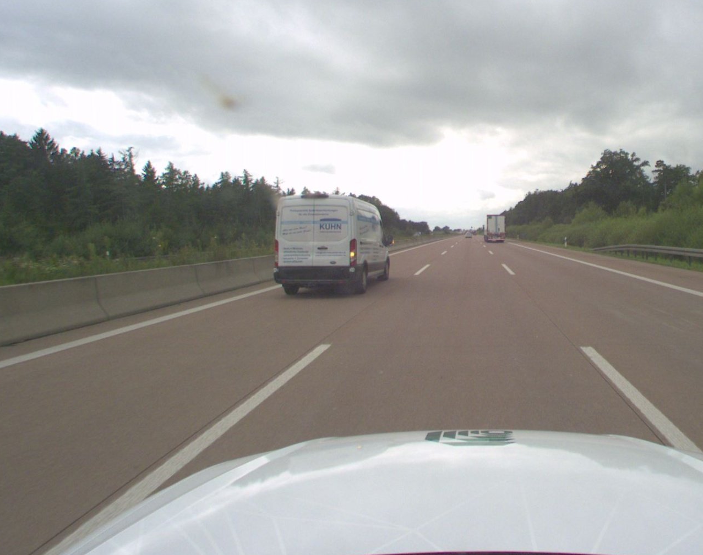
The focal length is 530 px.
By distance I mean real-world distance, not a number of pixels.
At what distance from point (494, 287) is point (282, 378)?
934 cm

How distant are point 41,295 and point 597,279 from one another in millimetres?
13886

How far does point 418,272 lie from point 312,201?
10434 millimetres

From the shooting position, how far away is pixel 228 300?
44.2 feet

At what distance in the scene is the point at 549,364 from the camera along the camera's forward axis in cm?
591

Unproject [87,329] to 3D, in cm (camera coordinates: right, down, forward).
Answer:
(-419, 79, 1008)

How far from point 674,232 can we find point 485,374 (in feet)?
97.0

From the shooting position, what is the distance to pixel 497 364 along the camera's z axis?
6064 millimetres

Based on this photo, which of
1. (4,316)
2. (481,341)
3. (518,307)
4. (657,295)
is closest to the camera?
(481,341)

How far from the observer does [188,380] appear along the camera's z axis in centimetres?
630

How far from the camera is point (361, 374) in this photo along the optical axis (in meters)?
6.02

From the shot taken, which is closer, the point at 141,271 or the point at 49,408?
the point at 49,408

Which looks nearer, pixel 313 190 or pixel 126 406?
pixel 126 406

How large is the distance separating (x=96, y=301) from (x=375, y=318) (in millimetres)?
5028

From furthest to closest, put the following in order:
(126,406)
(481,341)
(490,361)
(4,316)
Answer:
(4,316) > (481,341) > (490,361) > (126,406)

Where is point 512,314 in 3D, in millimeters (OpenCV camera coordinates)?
(3004, 686, 9528)

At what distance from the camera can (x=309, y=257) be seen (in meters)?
10.7

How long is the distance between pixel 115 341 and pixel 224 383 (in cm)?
360

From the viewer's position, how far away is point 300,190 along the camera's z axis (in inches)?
423

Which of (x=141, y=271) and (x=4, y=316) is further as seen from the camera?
(x=141, y=271)

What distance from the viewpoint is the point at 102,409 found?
18.1ft

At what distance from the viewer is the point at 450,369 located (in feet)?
19.7

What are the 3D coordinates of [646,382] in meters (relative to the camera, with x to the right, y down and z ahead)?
(2.97, 1.06, 4.99)
